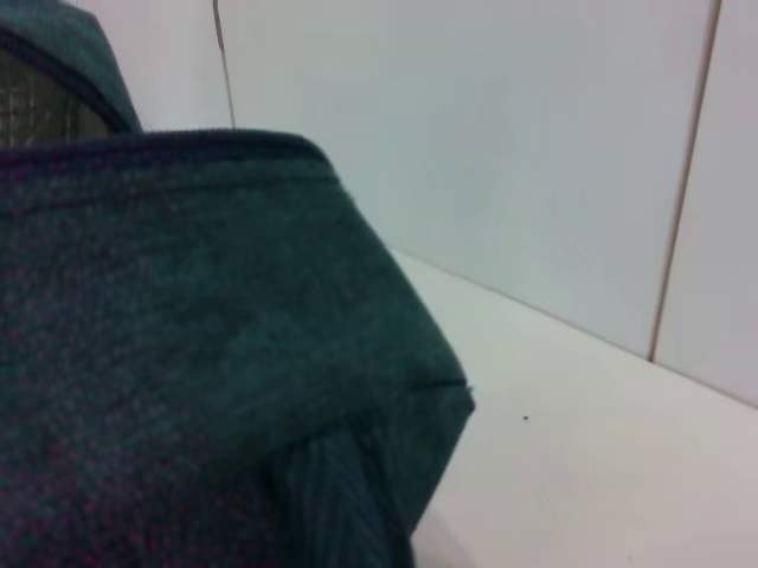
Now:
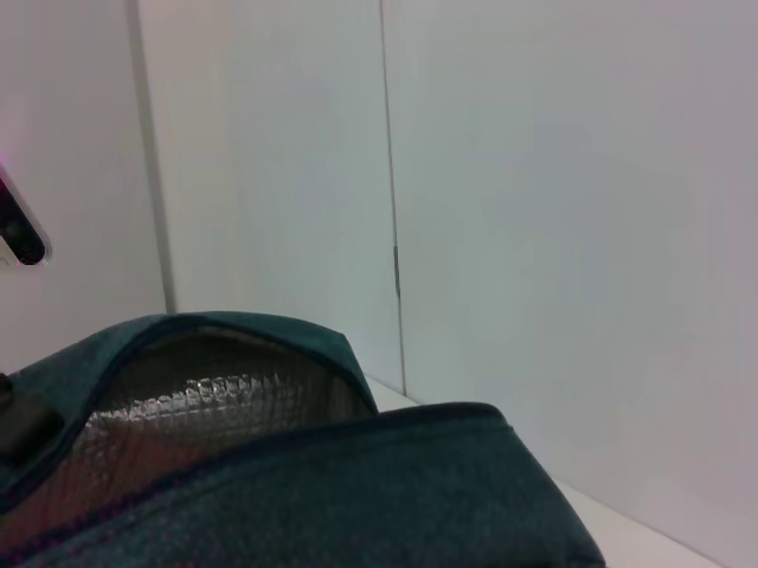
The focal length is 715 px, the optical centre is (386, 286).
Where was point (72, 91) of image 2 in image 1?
out of view
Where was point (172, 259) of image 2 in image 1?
out of view
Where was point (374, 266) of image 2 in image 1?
[189, 17]
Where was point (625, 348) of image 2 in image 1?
[482, 89]
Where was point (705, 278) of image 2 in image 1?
out of view
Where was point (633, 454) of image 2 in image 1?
[488, 216]
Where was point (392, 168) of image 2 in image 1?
out of view
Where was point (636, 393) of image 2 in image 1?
[493, 144]
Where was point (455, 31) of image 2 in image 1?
out of view
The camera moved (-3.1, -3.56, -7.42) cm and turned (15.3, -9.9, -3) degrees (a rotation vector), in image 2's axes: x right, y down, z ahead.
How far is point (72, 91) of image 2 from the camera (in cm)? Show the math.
Match in image 1: out of view, so can't triangulate
Estimated depth ≈ 124.4 cm
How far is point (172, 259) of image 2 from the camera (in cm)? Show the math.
Match in image 1: out of view, so can't triangulate
Estimated depth ≈ 126.5 cm
